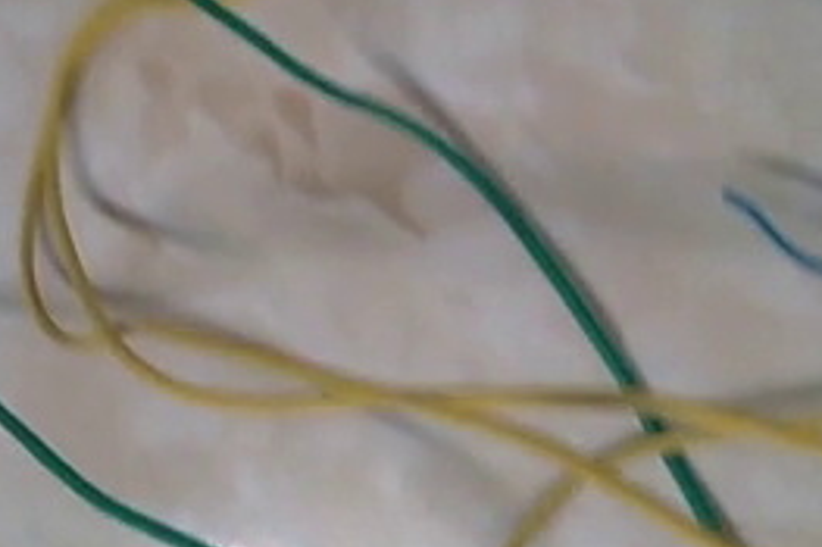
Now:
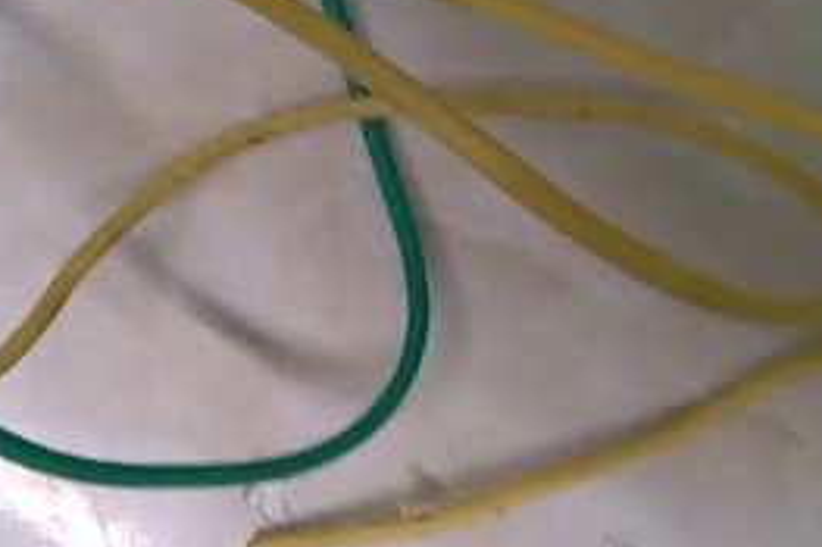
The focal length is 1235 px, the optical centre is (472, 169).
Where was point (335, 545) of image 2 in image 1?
out of view
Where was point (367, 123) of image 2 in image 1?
[667, 455]
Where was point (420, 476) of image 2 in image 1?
out of view
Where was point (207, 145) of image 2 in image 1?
[557, 488]
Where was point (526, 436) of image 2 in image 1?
out of view
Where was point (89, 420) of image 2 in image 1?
out of view
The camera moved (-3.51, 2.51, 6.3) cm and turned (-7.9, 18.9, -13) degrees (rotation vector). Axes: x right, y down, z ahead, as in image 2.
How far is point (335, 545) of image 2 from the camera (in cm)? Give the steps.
In image 1: out of view, so can't triangulate
Estimated depth ≈ 17.1 cm
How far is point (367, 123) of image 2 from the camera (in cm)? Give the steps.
In image 1: (667, 455)
Lens distortion: small
Corrected for the turn = (667, 455) rotated by (7.9, -18.9, 13) degrees = (209, 272)
Parallax in x = 209 - 367 = -158 px
Pixels from centre = 209 - 472 = -263 px
Depth = (focal length * move right - pixels from centre * move ahead) / parallax = (1235 * (-3.51) - (-263) * 6.3) / (-158) = (-4334.85 - (-1656.9)) / (-158) = -2677.95 / (-158) = 16.9 cm
